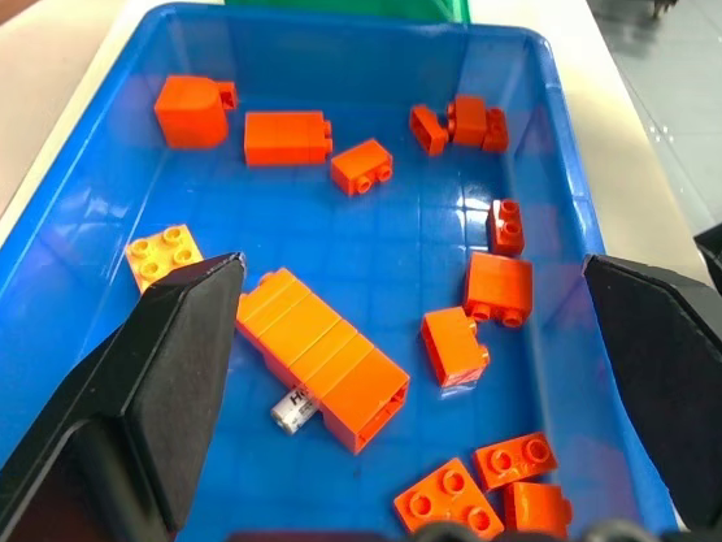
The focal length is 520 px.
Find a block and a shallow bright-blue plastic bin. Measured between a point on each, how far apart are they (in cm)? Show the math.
Block: at (459, 360), depth ≈ 21.2 cm
Shallow bright-blue plastic bin: at (383, 254), depth ≈ 25.9 cm
Difference across the image ≈ 5.3 cm
Depth difference = 25.9 − 21.2 = 4.7 cm
Straight-line distance = √(difference across the image² + depth difference²) = √(5.3² + 4.7²) = 7.1 cm
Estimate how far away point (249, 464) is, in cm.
19.7
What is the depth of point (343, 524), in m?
0.185
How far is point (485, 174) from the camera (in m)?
0.296
